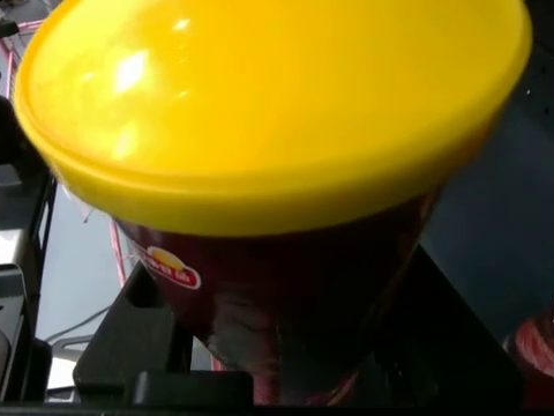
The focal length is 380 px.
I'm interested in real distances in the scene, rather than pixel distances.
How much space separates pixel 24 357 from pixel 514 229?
479 mm

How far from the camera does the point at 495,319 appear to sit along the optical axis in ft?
0.813

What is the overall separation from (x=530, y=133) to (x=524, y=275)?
0.158 m

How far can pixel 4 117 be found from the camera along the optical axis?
18.31 inches

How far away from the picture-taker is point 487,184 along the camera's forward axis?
320mm

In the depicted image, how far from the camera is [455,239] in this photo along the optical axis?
287mm

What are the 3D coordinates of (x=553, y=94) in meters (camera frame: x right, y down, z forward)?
(0.242, -0.100, 0.356)

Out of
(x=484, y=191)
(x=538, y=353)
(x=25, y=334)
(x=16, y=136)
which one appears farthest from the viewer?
(x=16, y=136)

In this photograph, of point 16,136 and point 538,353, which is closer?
point 538,353

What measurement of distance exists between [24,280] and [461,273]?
44.5cm

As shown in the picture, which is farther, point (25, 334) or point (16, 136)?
point (16, 136)

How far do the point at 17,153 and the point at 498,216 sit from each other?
1.854ft

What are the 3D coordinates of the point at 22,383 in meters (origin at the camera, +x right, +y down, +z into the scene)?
(-0.271, 0.187, 0.379)

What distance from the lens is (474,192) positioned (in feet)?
1.034

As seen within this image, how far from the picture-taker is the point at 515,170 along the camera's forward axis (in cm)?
33.0

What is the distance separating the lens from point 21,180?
48.4 centimetres

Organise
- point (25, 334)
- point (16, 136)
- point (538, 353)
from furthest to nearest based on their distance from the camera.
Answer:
point (16, 136) > point (25, 334) > point (538, 353)

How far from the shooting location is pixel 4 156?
482mm

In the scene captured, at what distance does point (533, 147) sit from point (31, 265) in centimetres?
53.9

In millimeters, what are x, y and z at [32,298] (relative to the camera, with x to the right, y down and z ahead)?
(-290, 108, 424)

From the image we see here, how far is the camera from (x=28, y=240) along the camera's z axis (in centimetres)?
43.3

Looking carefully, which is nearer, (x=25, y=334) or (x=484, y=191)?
(x=484, y=191)

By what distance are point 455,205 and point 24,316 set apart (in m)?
0.451
